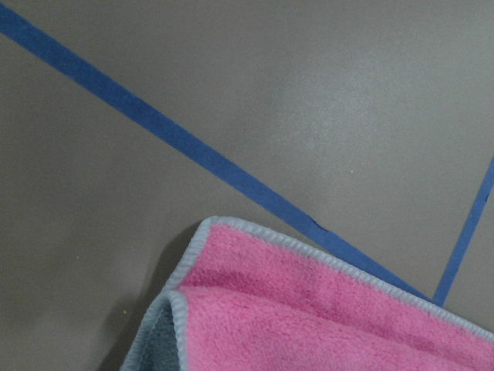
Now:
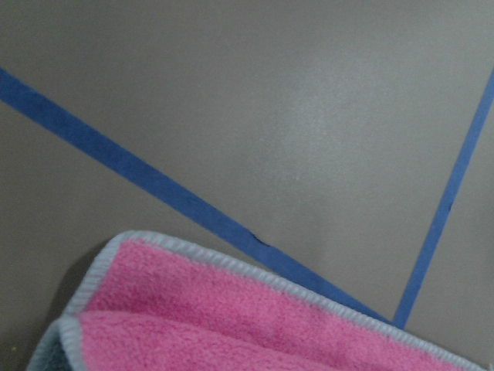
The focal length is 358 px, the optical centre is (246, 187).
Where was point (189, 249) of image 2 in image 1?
[265, 233]
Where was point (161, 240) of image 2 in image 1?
[243, 225]
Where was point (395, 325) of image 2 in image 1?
[435, 302]
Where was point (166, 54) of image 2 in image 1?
[242, 61]
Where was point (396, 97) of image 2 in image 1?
[440, 96]
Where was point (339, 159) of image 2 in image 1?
[388, 154]
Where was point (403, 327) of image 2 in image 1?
[441, 305]
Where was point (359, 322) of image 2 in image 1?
[404, 299]
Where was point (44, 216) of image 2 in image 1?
[146, 202]
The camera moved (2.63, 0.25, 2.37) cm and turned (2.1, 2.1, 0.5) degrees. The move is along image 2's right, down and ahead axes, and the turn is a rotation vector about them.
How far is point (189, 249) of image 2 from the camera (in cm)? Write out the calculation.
In image 1: (265, 233)
Lens distortion: small
Without the rotation = (265, 233) rotated by (-2.1, -2.1, -0.5) degrees = (252, 246)
Disparity in x = 252 − 189 = 63 px
Pixels from centre = 252 − 246 = 6 px
Depth = (focal length × move right − pixels from centre × move ahead) ÷ disparity = (358 × 2.63 − 6 × 2.37) ÷ 63 = (941.54 − 14.22) ÷ 63 = 927.32 ÷ 63 = 14.7 cm
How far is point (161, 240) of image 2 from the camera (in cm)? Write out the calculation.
In image 1: (243, 225)
Lens distortion: small
Without the rotation = (243, 225) rotated by (-2.1, -2.1, -0.5) degrees = (230, 238)
Disparity in x = 230 − 161 = 69 px
Pixels from centre = 230 − 246 = -16 px
Depth = (focal length × move right − pixels from centre × move ahead) ÷ disparity = (358 × 2.63 − (-16) × 2.37) ÷ 69 = (941.54 − (-37.92)) ÷ 69 = 979.46 ÷ 69 = 14.2 cm
